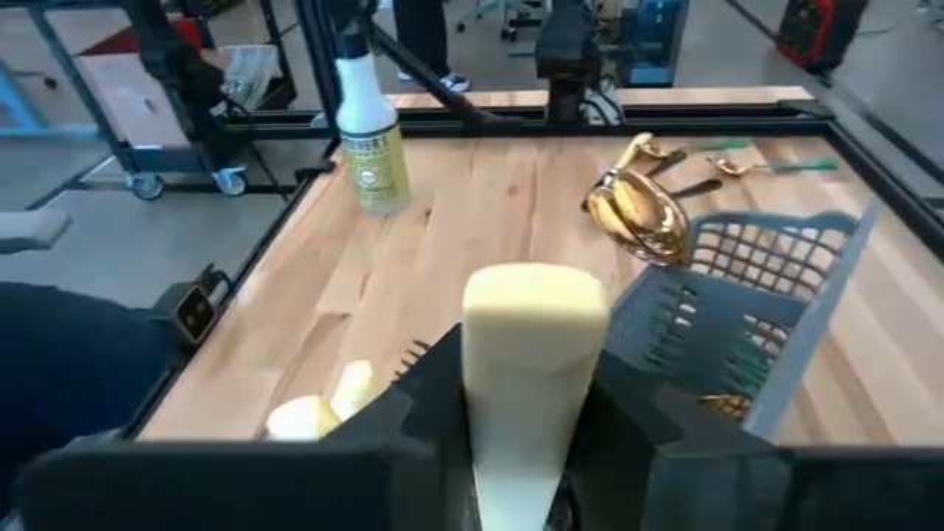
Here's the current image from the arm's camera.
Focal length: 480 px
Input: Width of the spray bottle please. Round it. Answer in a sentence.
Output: Side to side, the width of the spray bottle is about 7 cm.
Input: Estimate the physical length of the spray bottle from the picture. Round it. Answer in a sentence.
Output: The longest side of the spray bottle is approximately 21 cm.
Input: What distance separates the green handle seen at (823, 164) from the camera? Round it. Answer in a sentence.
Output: From the viewpoint of this photo, the green handle seen at (823, 164) is 62 cm away.
